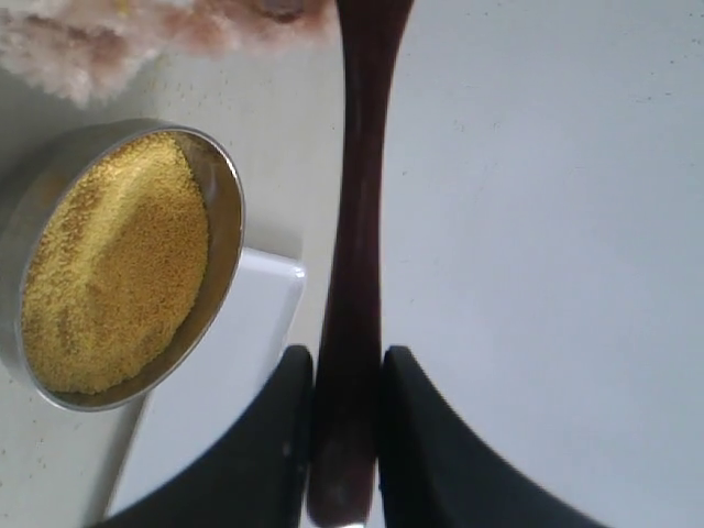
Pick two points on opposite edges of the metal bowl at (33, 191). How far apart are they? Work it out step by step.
True span ~ 13.9 cm
Edge pixels: (122, 121), (122, 404)
Span in the image = 404 - 121 = 283 px
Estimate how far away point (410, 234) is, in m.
0.596
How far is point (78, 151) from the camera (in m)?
0.218
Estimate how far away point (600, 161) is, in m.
0.486
